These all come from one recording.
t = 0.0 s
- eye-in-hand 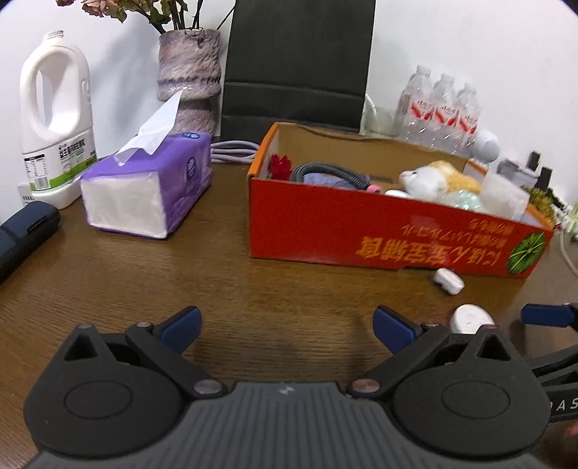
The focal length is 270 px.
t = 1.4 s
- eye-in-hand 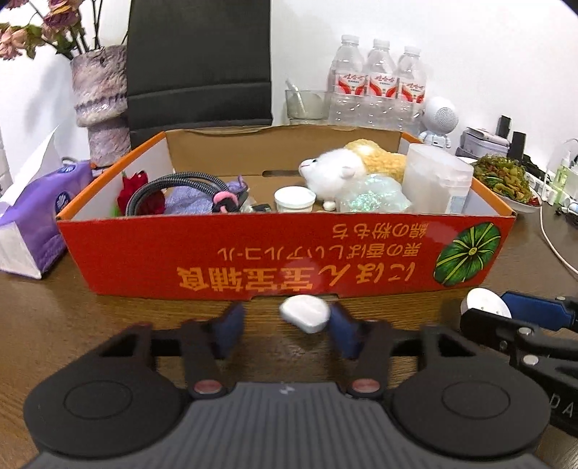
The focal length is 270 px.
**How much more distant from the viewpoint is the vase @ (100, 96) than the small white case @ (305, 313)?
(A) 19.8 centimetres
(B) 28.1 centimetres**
A

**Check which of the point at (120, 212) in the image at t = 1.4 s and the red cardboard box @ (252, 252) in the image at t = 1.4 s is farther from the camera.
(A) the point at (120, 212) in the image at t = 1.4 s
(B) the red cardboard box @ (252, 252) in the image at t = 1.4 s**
A

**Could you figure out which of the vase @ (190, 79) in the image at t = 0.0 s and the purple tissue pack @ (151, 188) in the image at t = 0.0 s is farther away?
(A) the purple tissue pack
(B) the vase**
B

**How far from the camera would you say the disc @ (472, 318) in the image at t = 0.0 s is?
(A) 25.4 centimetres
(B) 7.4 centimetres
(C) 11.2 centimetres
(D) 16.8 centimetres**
D

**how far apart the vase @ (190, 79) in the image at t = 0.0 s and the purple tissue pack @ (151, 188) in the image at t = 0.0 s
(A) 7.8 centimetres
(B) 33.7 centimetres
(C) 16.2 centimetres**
B

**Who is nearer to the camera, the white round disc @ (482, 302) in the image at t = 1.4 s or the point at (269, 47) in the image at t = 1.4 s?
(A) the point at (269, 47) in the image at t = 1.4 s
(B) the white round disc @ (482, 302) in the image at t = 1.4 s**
B

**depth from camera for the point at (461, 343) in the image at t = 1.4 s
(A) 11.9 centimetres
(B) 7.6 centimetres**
B

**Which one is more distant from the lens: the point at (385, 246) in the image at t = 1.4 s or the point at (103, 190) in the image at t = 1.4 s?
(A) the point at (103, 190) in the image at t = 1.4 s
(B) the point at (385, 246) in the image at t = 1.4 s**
A

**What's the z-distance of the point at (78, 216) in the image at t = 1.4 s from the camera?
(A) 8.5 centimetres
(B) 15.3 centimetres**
B

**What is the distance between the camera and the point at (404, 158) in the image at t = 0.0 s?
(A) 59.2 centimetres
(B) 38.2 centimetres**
B

